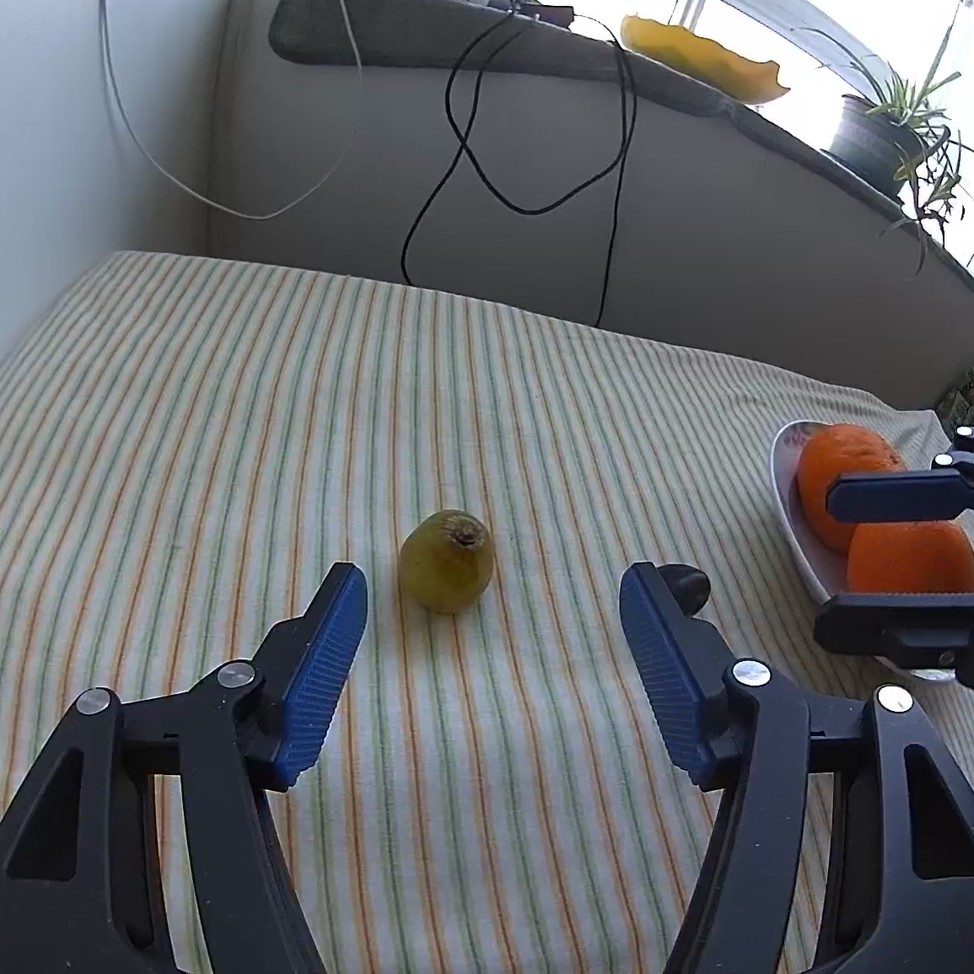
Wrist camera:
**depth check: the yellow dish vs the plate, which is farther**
The yellow dish.

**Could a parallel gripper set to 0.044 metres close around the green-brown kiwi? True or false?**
True.

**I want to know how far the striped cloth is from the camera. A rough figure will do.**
0.20 metres.

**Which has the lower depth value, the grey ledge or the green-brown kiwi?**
The green-brown kiwi.

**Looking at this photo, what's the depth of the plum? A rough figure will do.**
0.18 metres.

